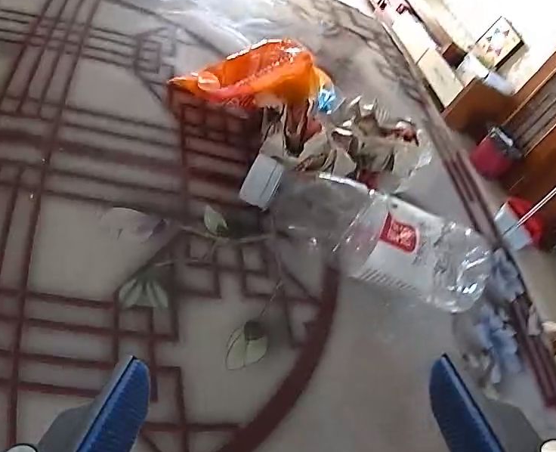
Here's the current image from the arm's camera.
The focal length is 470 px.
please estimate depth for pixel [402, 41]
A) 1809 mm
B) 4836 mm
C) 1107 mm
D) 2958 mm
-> D) 2958 mm
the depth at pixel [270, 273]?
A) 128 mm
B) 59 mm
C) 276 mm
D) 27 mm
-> C) 276 mm
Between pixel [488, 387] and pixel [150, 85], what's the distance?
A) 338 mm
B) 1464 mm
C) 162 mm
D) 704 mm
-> A) 338 mm
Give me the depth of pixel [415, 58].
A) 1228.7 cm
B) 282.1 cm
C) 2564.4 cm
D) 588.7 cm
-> B) 282.1 cm
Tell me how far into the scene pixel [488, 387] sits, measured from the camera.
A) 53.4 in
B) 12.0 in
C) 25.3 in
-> B) 12.0 in
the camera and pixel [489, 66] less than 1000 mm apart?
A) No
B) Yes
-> A) No
